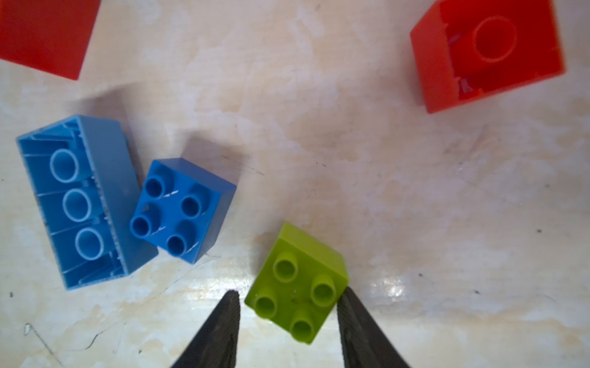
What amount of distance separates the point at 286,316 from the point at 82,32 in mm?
153

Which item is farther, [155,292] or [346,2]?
[155,292]

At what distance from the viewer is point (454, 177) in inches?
3.90

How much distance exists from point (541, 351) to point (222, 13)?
0.660 ft

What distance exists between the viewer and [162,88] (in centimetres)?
10.5

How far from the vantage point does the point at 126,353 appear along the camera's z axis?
12.5 cm

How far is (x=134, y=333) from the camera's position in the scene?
0.404 ft

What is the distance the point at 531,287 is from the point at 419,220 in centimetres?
5.4

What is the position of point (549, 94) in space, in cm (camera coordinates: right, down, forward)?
(10.2, -3.4, 9.2)

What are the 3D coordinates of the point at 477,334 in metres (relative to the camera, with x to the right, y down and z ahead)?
(0.083, 0.064, 0.107)

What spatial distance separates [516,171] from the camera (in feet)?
0.32

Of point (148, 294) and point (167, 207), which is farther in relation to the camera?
point (148, 294)

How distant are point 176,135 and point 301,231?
0.07 metres

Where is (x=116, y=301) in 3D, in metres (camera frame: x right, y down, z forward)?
(-0.098, 0.060, 0.122)

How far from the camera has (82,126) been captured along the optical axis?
0.09 metres

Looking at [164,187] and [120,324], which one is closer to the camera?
[164,187]

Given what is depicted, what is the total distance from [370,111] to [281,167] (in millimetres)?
46

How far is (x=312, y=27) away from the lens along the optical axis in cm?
9.6

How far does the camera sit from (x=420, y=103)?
96 millimetres

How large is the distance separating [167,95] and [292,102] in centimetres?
6.1

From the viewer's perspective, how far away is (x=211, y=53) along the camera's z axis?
101 mm
